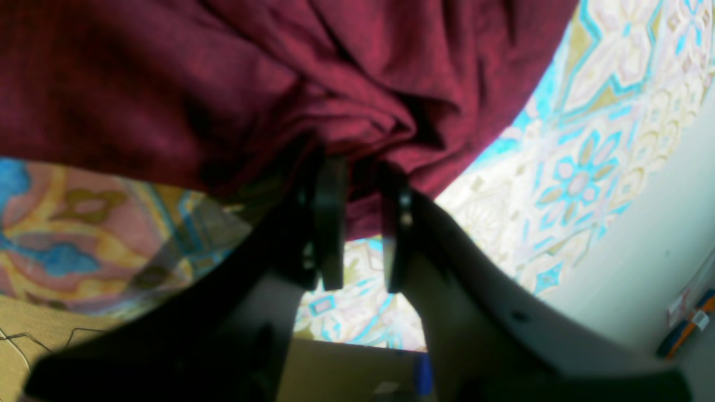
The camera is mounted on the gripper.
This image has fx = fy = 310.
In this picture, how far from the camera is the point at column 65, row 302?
10.1 cm.
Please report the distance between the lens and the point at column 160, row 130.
8.7 cm.
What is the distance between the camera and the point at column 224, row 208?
10.6 cm.
